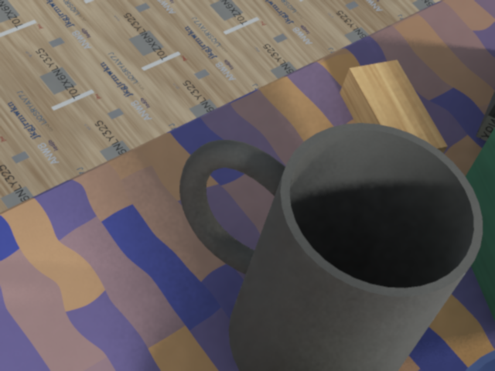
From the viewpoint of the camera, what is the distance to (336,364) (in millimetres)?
362

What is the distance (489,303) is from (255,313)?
0.118 meters

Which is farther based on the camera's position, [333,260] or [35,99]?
[35,99]

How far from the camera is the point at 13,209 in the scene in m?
0.427

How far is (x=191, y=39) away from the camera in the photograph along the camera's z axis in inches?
68.02

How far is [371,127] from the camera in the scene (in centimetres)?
36.2

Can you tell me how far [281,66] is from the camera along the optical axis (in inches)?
68.15

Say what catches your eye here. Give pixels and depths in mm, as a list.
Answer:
- mug (359, 226): 406 mm

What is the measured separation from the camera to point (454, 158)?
48.8 cm

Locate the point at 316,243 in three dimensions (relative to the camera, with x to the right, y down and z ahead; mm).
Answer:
(27, 23, 419)

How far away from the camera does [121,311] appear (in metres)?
0.410

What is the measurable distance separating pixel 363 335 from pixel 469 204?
0.184 feet

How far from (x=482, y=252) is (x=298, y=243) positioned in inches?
5.53

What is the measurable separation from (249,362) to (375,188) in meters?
0.080

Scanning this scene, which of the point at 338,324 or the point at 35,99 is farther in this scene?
the point at 35,99

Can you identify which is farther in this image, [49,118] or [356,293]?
[49,118]

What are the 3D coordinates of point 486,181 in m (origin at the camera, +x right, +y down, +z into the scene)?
(0.097, -0.002, 0.434)

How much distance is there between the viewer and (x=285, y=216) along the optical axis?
334 millimetres
